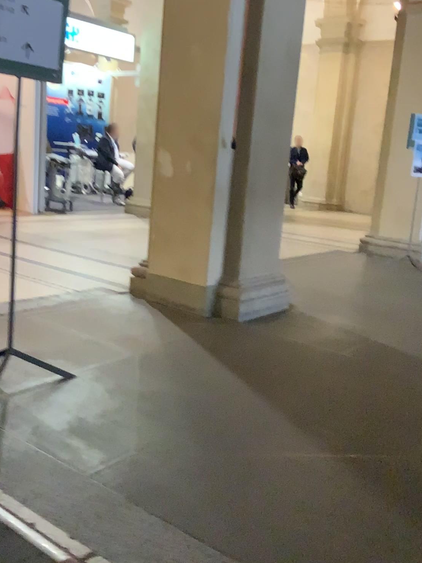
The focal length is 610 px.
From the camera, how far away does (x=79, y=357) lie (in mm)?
3322

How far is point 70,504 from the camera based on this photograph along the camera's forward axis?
200cm

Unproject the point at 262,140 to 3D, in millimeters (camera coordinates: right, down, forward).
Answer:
(365, -1006, 4286)

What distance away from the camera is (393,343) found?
13.4ft

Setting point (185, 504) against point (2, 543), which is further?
point (185, 504)

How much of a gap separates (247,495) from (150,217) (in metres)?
2.82

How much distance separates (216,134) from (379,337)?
70.4 inches

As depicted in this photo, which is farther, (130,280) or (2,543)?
(130,280)

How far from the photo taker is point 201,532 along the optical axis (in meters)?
1.91

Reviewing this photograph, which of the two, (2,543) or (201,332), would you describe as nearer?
(2,543)

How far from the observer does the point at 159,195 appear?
445cm

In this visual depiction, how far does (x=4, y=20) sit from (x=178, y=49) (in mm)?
1884

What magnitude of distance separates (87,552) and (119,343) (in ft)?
6.29

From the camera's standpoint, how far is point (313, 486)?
223cm

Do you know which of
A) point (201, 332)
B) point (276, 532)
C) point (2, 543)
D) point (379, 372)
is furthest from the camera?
point (201, 332)

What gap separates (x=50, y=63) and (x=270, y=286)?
2483 millimetres

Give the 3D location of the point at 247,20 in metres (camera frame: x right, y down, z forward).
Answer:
(0.25, -1.77, 4.02)

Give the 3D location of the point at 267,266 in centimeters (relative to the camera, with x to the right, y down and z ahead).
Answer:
(44, -12, 465)

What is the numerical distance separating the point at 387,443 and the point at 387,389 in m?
0.66

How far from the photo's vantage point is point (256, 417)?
277 centimetres

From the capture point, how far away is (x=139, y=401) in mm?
2841

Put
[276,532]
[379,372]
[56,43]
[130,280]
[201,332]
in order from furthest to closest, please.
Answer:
1. [130,280]
2. [201,332]
3. [379,372]
4. [56,43]
5. [276,532]

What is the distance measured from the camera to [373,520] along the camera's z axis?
2.05 meters
